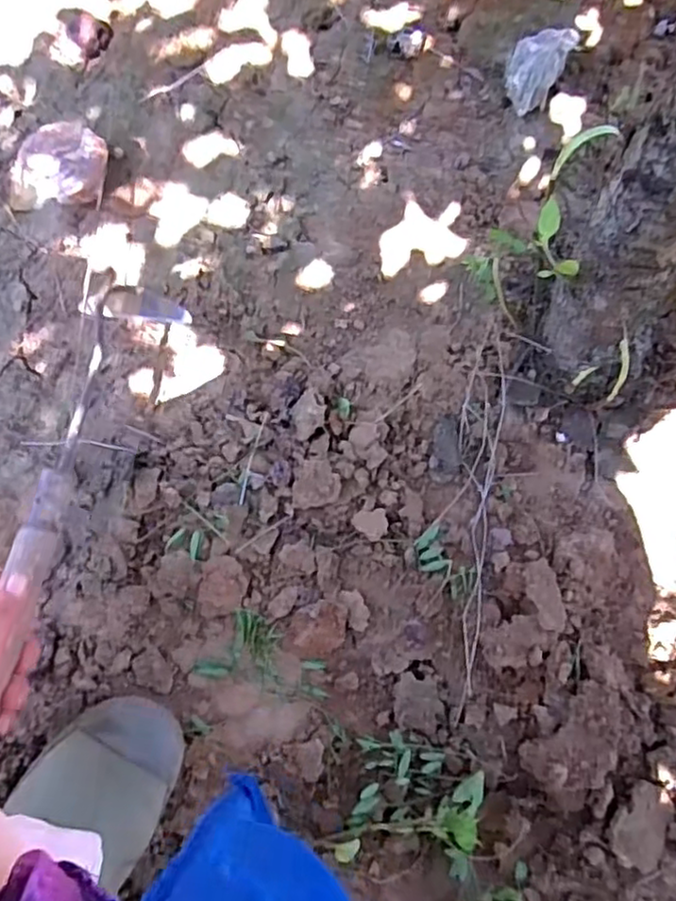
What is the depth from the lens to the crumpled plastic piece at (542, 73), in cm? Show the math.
Opposite edges: (569, 27), (519, 116)
Physical size parallel to the image plane ≈ 9.7 cm
Size in the image = √((569 - 519)² + (116 - 27)²) = 102 px
Focal length ≈ 660 px
Distance from the camera = focal length × physical size / size in the image = 660 × 9.7 / 102 = 62.8 cm
